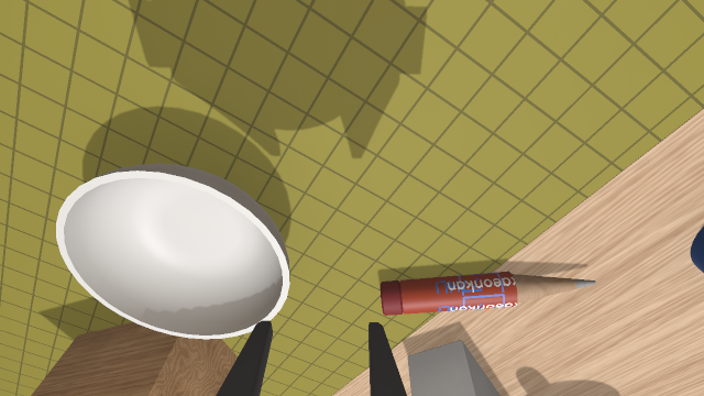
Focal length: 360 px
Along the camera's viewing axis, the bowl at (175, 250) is 18.5 centimeters out.
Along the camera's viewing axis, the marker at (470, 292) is 17.8 centimeters out.
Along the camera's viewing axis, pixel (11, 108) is 14.9 centimeters out.
